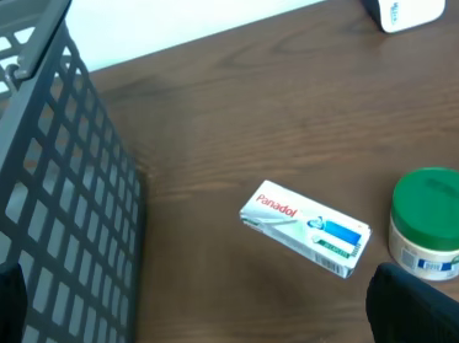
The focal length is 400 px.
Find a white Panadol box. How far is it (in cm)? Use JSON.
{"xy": [308, 226], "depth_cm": 38.9}
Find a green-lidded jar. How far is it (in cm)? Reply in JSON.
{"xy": [438, 203], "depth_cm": 31.0}
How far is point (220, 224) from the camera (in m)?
0.46
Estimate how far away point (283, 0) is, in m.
0.68
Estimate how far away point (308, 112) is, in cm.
52.8
